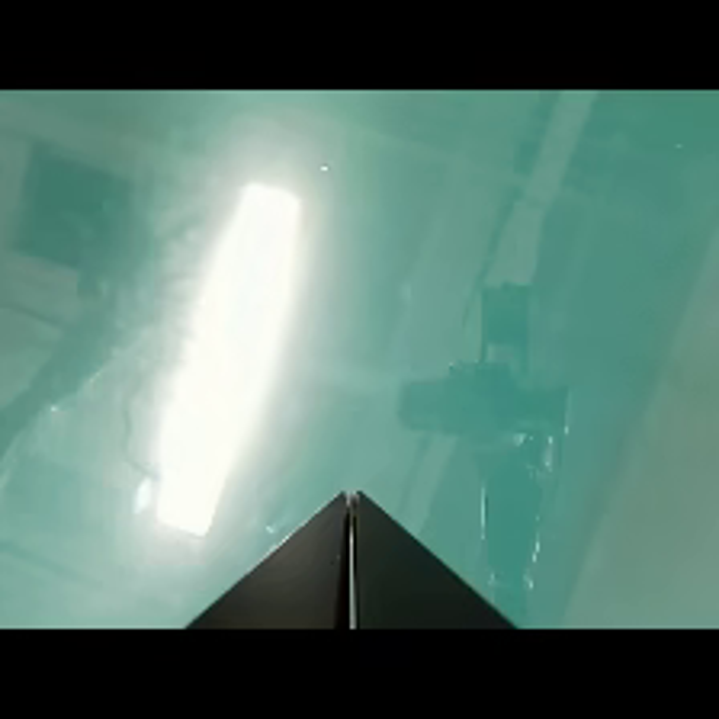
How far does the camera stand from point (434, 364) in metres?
0.336

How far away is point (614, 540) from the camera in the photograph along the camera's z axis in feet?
1.098

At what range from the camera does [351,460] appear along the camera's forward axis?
34.8 cm

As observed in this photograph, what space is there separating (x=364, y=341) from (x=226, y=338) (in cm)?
6.6

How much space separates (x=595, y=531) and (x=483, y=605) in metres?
0.248

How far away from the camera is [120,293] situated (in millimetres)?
357

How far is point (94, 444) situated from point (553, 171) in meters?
0.250

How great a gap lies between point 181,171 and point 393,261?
10.9 centimetres

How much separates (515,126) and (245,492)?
0.678ft

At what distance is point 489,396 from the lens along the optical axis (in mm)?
334

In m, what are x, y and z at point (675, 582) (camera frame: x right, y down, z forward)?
(0.163, 0.082, 0.332)

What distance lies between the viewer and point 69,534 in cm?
37.7

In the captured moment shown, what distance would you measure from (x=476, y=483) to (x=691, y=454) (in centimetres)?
9.3

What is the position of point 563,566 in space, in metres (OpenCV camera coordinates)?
(0.116, 0.077, 0.340)

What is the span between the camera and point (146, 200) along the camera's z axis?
35.1cm

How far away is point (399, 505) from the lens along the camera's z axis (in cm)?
34.6

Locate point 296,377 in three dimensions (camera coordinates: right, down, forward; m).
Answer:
(-0.007, -0.011, 0.348)

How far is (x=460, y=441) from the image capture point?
13.44 inches
